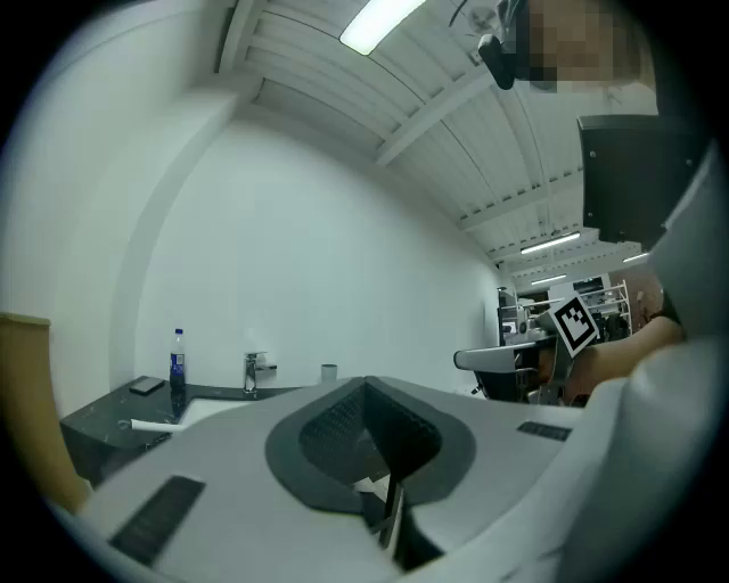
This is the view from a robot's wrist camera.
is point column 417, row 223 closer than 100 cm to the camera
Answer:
No.
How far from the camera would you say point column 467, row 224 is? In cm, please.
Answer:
280.2
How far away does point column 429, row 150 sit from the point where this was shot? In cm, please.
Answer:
165.8
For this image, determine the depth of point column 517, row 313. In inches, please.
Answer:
122.8
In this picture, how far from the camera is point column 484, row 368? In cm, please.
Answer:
17.5
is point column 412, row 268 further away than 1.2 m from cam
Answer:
Yes.
